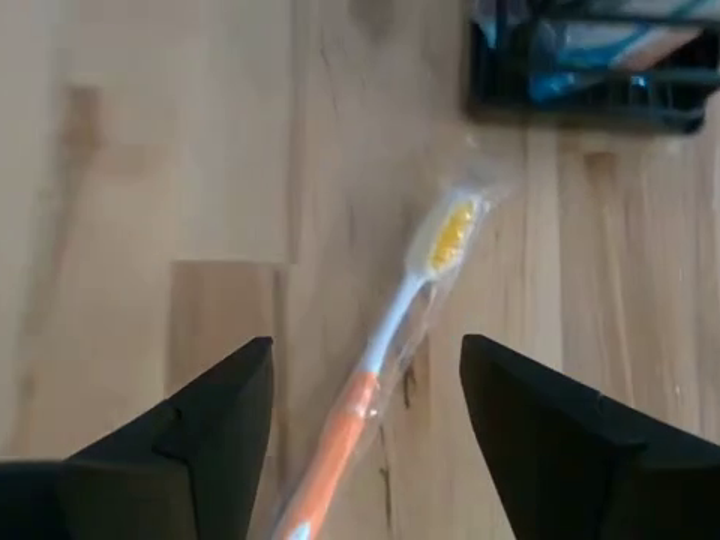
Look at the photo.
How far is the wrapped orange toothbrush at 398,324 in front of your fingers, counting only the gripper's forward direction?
4.8 centimeters
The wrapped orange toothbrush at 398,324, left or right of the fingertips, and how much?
right by 1.2 centimeters
